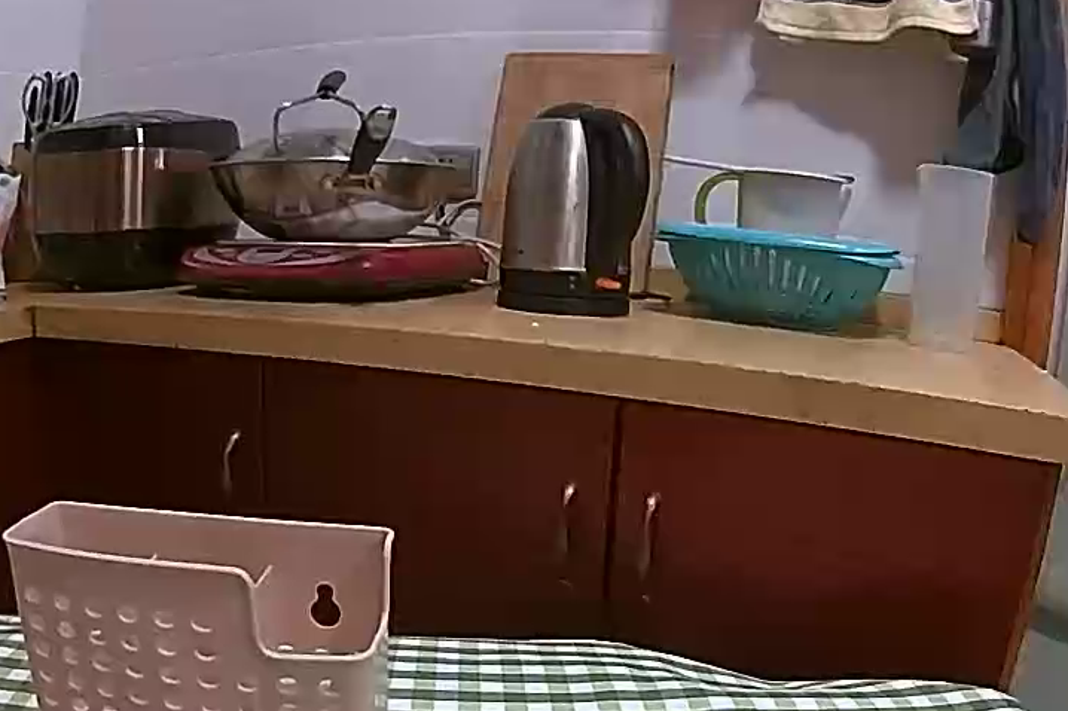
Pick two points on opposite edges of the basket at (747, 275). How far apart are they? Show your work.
Real size ≈ 24.1 cm
Edges: (676, 267), (881, 290)
Size in the image = √((881 − 676)² + (290 − 267)²) = 206 px
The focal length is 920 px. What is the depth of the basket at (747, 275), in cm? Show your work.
Distance = focal length × real size ÷ size in the image = 920 × 24.1 ÷ 206 = 107.6 cm
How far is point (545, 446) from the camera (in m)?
0.80
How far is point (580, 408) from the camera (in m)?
0.78
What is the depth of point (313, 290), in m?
0.97
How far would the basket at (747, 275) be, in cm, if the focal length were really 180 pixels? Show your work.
Distance = focal length × real size ÷ size in the image = 180 × 24.1 ÷ 206 = 21.1 cm
